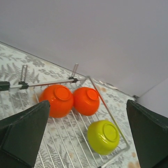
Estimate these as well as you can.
[request] Judging by the image, how wide do you think the lime bowl at pixel column 103, row 136 is? Answer in a sentence.
[reply] The width of the lime bowl at pixel column 103, row 136 is 105 millimetres.
